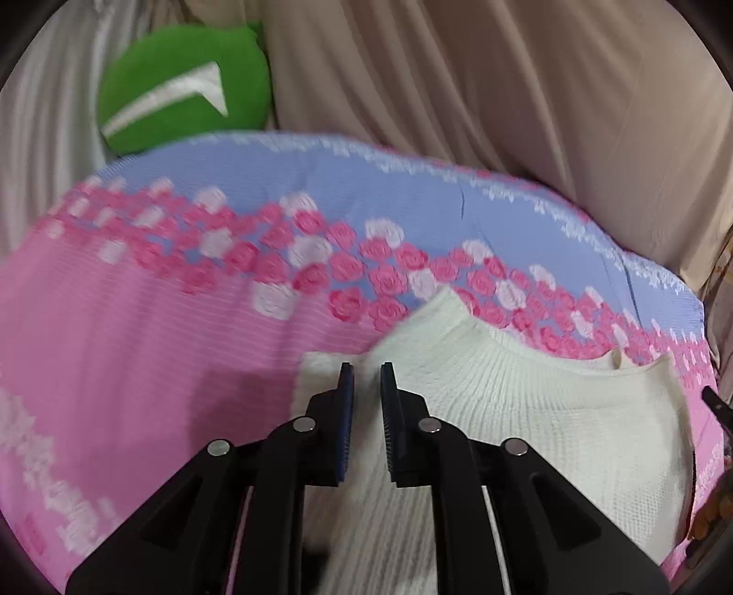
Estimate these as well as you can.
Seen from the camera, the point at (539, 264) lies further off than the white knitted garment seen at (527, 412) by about 13.4 cm.
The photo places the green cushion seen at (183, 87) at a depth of 28.9 cm.
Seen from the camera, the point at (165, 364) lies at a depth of 14.3 cm.
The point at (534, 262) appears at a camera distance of 28.0 cm.
